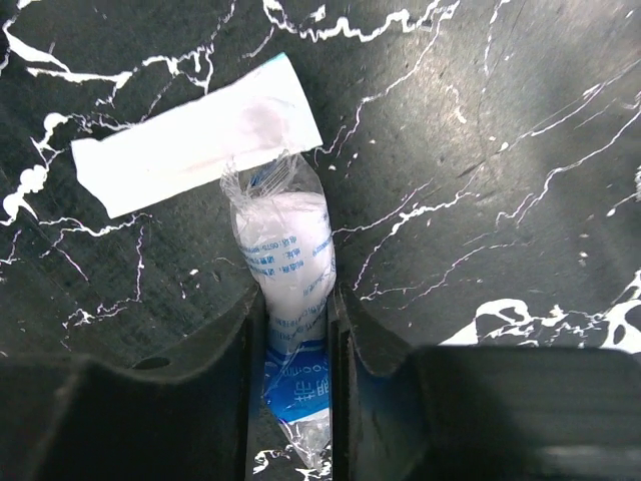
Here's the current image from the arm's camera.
Prompt: closer to camera: the point at (x=217, y=51) or the point at (x=395, y=357)?
Options: the point at (x=395, y=357) | the point at (x=217, y=51)
Response: the point at (x=395, y=357)

Prompt: From where this photo was taken, how far away is the point at (x=31, y=30)?
Options: 0.212 metres | 0.079 metres | 0.347 metres | 0.129 metres
Response: 0.129 metres

Prompt: Of the point at (x=376, y=21) and the point at (x=232, y=343), which lies nearer to the camera?
Options: the point at (x=376, y=21) | the point at (x=232, y=343)
Response: the point at (x=232, y=343)

Prompt: How far from the camera would you say the point at (x=622, y=195) is?
Options: 0.192 metres | 0.137 metres
Response: 0.137 metres

